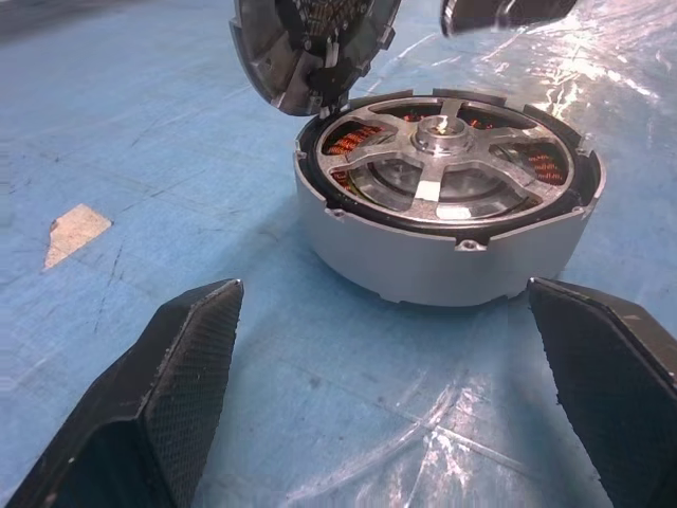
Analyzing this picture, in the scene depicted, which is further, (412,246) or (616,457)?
(412,246)

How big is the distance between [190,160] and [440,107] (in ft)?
0.380

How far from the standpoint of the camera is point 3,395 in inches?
4.27

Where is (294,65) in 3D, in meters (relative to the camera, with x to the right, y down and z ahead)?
(-0.013, -0.057, 0.123)

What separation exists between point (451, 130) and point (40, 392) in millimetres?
135

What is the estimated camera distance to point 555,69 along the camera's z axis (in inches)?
10.87

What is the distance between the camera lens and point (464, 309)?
4.93 inches

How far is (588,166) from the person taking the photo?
114mm

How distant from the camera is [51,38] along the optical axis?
0.349 metres

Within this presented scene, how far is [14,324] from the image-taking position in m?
0.126

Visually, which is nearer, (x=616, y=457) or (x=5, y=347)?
(x=616, y=457)

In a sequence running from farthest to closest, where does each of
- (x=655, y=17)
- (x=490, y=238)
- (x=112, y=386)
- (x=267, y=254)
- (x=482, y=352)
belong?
(x=655, y=17)
(x=267, y=254)
(x=482, y=352)
(x=490, y=238)
(x=112, y=386)

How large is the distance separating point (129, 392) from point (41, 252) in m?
0.120

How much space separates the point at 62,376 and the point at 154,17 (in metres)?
0.391

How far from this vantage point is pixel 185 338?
71 mm

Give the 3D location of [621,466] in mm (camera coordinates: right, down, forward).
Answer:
(46, 34, 68)

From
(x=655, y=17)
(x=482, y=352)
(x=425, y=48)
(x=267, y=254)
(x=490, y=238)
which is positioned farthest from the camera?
(x=655, y=17)

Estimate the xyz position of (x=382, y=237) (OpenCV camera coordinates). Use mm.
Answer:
(10, -5, 99)

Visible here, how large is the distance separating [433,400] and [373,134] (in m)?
0.082

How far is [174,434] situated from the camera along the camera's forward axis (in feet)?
0.215

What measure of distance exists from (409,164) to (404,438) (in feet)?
0.242

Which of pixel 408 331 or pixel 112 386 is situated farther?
pixel 408 331

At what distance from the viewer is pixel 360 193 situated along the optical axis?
11.2cm
